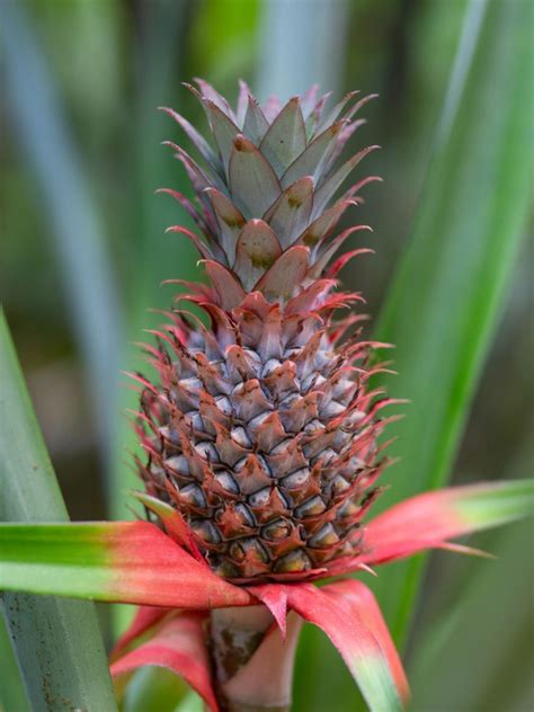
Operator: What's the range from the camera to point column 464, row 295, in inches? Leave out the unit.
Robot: 22.7
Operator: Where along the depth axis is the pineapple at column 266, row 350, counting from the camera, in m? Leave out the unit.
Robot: 0.453
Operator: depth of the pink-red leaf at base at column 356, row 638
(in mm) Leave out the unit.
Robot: 424
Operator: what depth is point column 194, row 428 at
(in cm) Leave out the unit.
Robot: 45.0
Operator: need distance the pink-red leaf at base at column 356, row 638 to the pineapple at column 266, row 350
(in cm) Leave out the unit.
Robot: 10.4
